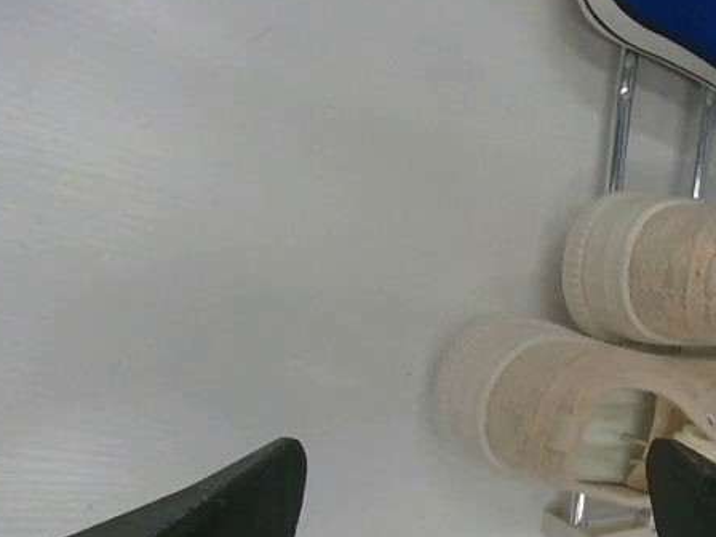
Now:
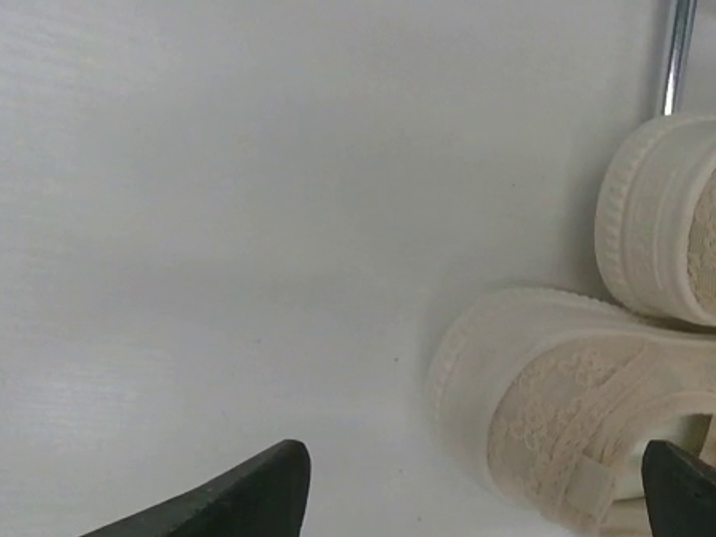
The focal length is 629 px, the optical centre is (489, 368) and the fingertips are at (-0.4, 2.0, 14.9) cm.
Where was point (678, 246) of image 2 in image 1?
[622, 277]
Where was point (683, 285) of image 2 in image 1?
[626, 304]
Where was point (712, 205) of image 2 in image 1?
[643, 246]
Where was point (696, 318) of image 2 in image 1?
[638, 335]
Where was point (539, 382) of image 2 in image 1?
[524, 367]
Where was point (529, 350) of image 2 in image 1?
[517, 346]
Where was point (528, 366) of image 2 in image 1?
[516, 357]
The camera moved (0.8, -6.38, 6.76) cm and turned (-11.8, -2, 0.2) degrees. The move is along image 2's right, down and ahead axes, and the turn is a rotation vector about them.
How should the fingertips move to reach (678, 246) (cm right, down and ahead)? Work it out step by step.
Match in image 1: (622, 277)
Lens distortion: small
Without the rotation = (622, 277) rotated by (11.8, 2, -0.2) degrees = (652, 137)
Disparity in y = 137 - 246 = -109 px
Pixels from centre = 137 - 368 = -231 px
Depth = (focal length * move down - pixels from centre * move ahead) / disparity = (629 * (-6.38) - (-231) * 6.76) / (-109) = (-4013.02 - (-1561.56)) / (-109) = -2451.46 / (-109) = 22.5 cm
Right of the camera = (x - centre x) * depth / focal length = (678 - 489) * 22.5 / 629 = 6.8 cm
Down from the camera = (y - centre y) * depth / focal length = (246 - 368) * 22.5 / 629 = -4.4 cm
From the fingertips = (right, down, depth) - fingertips = (6.8, -4.4, 22.5) - (-0.4, 2.0, 14.9) = (7.2, -6.4, 7.6) cm
Between the fingers? no
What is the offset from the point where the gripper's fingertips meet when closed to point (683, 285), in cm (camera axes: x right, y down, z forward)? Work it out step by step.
Match in image 1: (626, 304)
Lens distortion: small
Without the rotation = (626, 304) rotated by (11.8, 2, -0.2) degrees = (655, 167)
Disparity in y = 167 - 285 = -118 px
Pixels from centre = 167 - 368 = -201 px
Depth = (focal length * move down - pixels from centre * move ahead) / disparity = (629 * (-6.38) - (-201) * 6.76) / (-118) = (-4013.02 - (-1358.76)) / (-118) = -2654.26 / (-118) = 22.5 cm
Right of the camera = (x - centre x) * depth / focal length = (683 - 489) * 22.5 / 629 = 6.9 cm
Down from the camera = (y - centre y) * depth / focal length = (285 - 368) * 22.5 / 629 = -3.0 cm
From the fingertips = (right, down, depth) - fingertips = (6.9, -3.0, 22.5) - (-0.4, 2.0, 14.9) = (7.3, -5.0, 7.6) cm
Between the fingers? no
